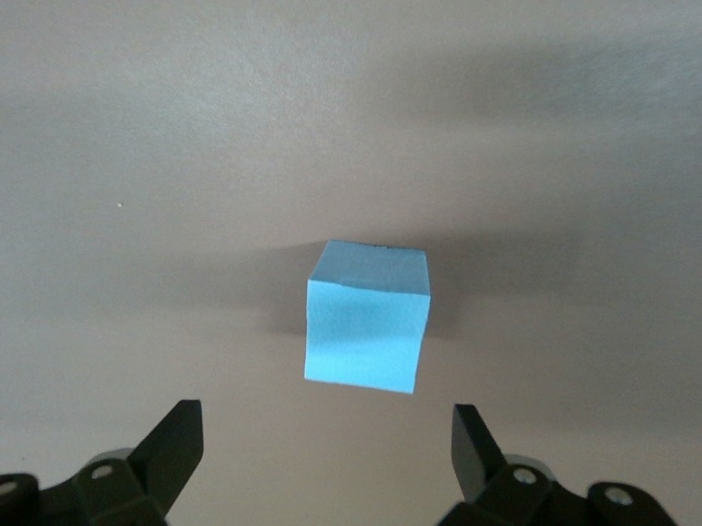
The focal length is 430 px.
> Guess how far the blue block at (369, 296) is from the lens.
20.6 centimeters
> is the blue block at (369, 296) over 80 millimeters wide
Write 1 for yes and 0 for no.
0
